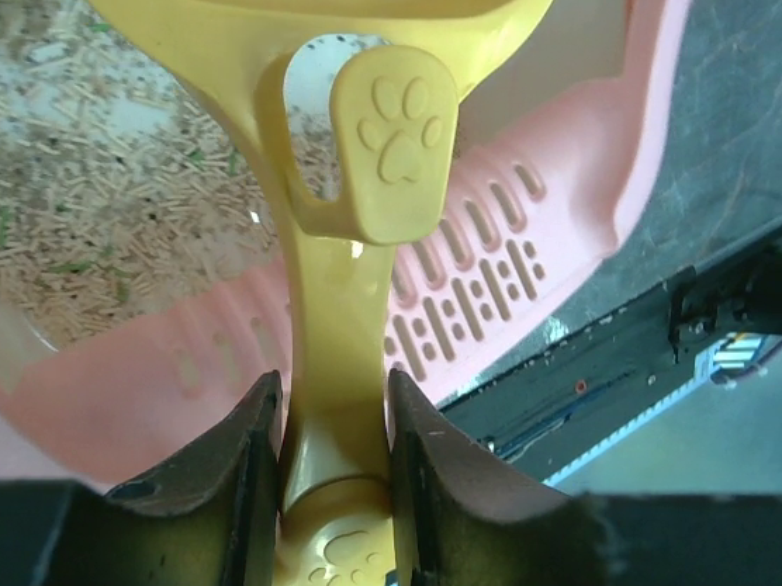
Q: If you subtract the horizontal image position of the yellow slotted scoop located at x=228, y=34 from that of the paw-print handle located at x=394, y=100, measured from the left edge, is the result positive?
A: Yes
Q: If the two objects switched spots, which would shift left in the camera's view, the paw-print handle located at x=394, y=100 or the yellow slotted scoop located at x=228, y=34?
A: The paw-print handle
